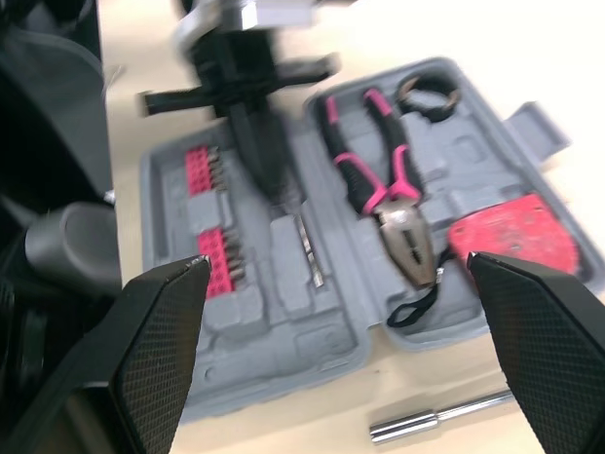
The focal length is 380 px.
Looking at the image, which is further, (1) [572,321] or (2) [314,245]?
(2) [314,245]

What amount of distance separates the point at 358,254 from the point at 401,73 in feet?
0.495

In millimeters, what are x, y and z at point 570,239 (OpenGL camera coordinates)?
(140, -6, -198)

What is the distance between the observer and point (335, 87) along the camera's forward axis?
28.6cm

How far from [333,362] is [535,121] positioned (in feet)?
0.609

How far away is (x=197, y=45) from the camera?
0.223 meters

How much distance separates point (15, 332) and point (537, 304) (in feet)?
1.042

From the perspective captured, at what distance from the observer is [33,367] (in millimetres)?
263

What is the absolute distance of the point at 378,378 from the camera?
0.206 metres

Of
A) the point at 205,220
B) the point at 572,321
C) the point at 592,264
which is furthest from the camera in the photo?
the point at 205,220

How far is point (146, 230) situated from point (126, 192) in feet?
0.200

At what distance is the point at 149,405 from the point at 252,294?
0.159 m

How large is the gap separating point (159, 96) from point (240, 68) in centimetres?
5.3

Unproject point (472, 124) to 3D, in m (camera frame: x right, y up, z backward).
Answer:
(0.117, 0.071, -0.263)

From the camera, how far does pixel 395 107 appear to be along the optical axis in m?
0.283

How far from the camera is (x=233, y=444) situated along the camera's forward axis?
20.1 centimetres

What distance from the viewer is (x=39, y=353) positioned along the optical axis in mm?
271

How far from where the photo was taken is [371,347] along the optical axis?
0.210 metres

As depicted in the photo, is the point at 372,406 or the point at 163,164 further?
the point at 163,164

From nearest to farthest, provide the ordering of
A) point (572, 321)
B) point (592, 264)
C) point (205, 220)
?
point (572, 321) < point (592, 264) < point (205, 220)

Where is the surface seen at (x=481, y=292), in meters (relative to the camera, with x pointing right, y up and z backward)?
(0.047, -0.017, -0.099)

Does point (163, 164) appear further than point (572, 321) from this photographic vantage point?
Yes

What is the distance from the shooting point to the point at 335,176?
0.821ft
